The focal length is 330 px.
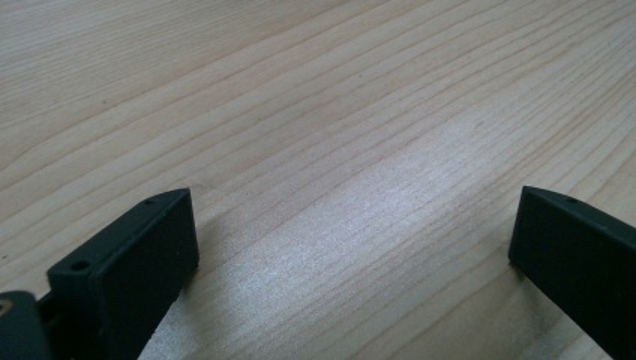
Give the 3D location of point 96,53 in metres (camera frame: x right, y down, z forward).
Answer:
(-0.109, -0.062, 0.158)

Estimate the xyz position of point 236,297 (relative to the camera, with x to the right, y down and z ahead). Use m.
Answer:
(-0.027, 0.039, 0.108)

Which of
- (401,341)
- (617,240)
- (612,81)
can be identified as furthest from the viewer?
(612,81)

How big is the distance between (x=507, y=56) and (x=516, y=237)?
10.6cm

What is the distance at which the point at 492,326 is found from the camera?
105 millimetres

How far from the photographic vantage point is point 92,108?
0.143m

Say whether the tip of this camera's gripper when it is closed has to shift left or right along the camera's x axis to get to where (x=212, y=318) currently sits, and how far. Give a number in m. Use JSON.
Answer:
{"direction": "left", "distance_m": 0.044}

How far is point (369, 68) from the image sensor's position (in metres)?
0.153

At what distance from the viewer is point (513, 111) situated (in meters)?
0.142

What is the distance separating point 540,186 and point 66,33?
232 millimetres

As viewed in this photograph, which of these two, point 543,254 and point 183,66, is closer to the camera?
point 543,254

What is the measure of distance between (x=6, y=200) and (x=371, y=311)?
0.141 meters

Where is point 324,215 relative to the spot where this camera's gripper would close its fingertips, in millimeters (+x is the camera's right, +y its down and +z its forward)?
(-7, 5, 7)

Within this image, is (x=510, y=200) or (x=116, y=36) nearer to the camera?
(x=510, y=200)

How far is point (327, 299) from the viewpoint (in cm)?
10.8

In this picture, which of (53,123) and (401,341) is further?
(53,123)

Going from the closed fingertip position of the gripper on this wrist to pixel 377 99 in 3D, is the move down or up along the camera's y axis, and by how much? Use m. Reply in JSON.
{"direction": "up", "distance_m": 0.043}

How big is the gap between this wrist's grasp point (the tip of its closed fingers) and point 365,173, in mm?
20

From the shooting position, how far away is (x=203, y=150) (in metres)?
0.133

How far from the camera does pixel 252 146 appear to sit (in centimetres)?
13.4

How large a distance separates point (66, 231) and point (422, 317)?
12.8cm

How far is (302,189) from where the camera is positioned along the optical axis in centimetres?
12.5

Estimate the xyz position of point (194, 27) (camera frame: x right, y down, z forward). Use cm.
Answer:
(-6.4, -7.8, 16.6)

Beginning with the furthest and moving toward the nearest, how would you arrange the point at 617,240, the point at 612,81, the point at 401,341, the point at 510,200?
the point at 612,81, the point at 510,200, the point at 401,341, the point at 617,240

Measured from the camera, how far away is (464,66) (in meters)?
0.154

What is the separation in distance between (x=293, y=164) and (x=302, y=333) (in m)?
0.062
